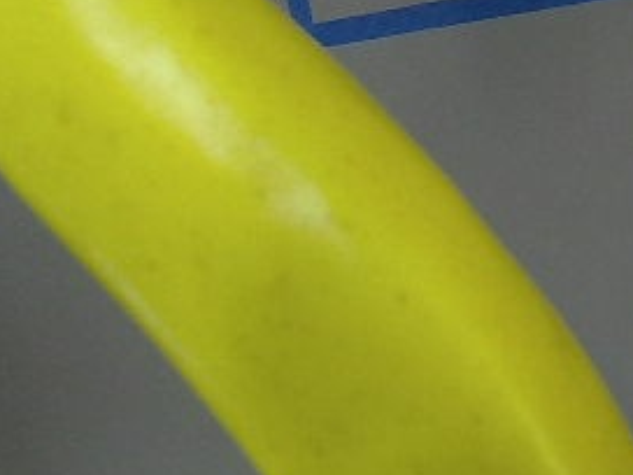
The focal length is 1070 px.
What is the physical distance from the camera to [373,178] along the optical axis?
4.90 inches

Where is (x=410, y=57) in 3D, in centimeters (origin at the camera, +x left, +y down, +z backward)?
(-3.6, -6.8, -40.5)

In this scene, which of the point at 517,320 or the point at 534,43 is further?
the point at 534,43

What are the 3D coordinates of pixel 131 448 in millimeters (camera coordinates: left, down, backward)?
(85, 99, -526)

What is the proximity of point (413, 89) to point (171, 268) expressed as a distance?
29.5cm

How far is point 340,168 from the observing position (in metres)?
0.123

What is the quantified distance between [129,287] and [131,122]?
20 millimetres

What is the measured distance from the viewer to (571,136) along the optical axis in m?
0.376

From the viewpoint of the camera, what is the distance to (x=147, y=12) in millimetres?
126

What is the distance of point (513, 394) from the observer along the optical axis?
0.399ft

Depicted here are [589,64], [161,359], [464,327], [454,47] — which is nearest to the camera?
[464,327]

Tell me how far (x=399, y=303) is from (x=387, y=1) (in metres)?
0.298

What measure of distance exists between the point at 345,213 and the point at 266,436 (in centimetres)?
2.9

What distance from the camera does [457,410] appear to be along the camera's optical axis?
4.81 inches

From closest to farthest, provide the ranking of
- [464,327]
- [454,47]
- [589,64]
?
[464,327] → [589,64] → [454,47]

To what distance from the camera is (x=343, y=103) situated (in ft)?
0.421

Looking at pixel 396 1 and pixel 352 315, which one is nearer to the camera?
pixel 352 315

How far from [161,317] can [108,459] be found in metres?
0.428

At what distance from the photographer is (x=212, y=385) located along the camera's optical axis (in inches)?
5.09

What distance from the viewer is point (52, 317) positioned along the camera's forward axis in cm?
53.1

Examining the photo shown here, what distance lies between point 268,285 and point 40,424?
46.1cm

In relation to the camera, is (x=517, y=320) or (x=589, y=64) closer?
(x=517, y=320)

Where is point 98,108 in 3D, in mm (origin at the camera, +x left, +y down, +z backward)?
(24, -14, -124)
